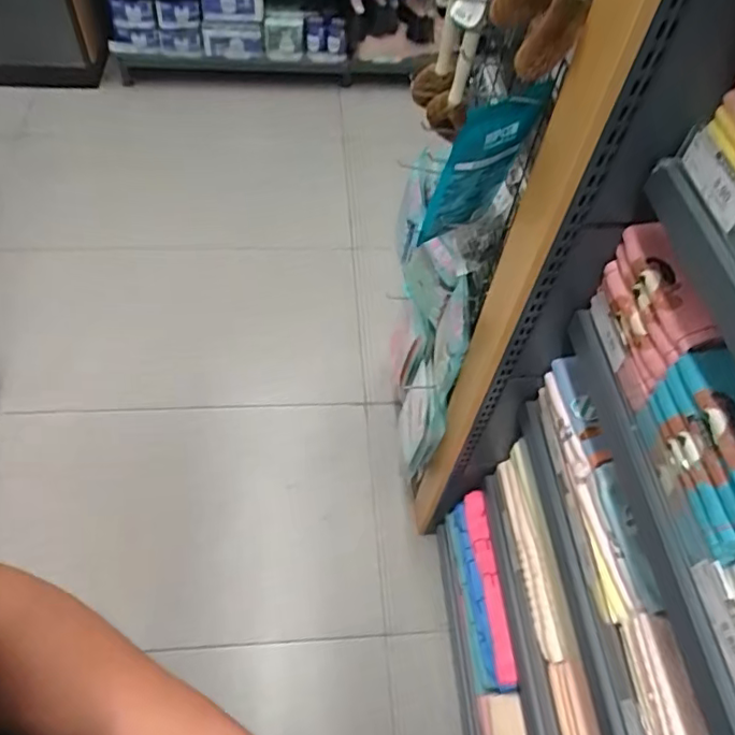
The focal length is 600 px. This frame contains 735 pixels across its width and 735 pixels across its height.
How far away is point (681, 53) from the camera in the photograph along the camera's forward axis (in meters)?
0.517

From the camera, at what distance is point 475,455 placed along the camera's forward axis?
4.006 feet

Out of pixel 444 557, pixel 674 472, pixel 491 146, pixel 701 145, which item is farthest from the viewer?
pixel 444 557

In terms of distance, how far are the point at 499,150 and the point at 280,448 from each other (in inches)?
45.20

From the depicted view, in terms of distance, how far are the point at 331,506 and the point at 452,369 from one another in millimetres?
741

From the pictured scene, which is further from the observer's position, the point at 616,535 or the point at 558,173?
the point at 616,535

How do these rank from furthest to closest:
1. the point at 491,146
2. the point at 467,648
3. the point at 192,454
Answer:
1. the point at 192,454
2. the point at 467,648
3. the point at 491,146

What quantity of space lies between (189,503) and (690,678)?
4.296ft

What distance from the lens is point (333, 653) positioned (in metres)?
1.438

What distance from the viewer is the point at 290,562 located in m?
1.638

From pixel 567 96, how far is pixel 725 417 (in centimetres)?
35.3

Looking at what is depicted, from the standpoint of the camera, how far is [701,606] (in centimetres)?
57.1

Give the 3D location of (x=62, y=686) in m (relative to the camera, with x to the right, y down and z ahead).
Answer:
(-0.186, 0.195, 0.369)

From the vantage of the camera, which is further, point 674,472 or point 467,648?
point 467,648

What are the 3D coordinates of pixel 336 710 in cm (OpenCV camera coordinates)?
(-7.2, 80.3, 141.1)

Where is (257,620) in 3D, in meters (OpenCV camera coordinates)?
(-0.294, 0.677, 1.613)

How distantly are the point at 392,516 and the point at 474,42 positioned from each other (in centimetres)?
116.1

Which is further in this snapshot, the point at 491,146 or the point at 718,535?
the point at 491,146

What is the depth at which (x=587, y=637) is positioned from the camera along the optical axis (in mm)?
824

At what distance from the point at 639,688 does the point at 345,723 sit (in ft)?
3.006

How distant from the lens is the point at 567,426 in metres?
0.878

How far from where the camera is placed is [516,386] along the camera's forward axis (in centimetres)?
96.8

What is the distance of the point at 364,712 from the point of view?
1.404 meters
